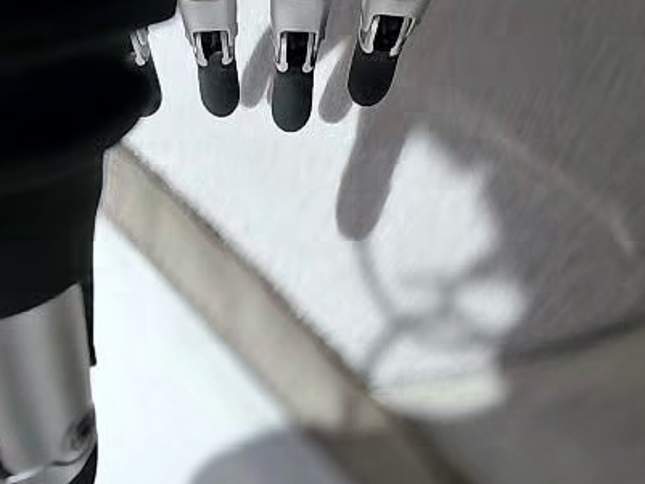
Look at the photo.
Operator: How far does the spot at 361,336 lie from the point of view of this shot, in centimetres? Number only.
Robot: 26.9
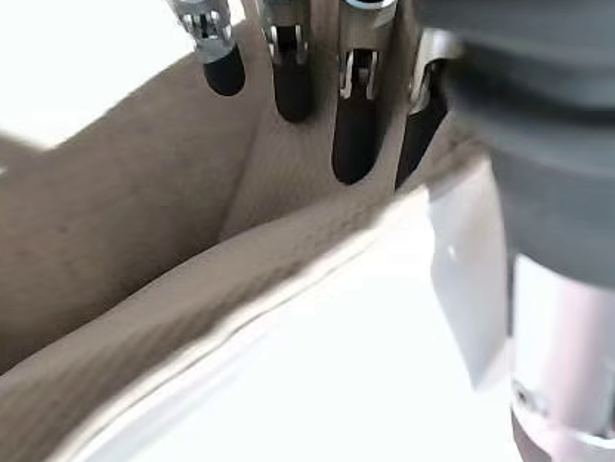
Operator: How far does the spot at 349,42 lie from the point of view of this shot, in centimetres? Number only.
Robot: 11.5
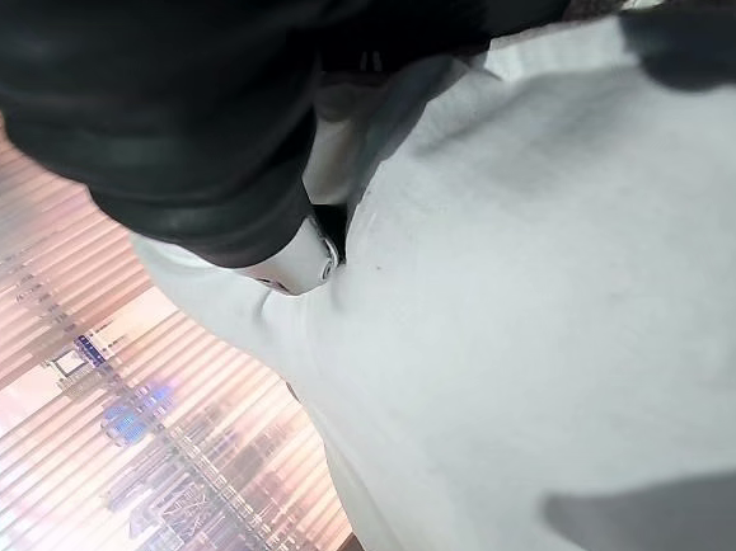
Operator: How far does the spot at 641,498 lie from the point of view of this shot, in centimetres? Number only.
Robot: 8.7
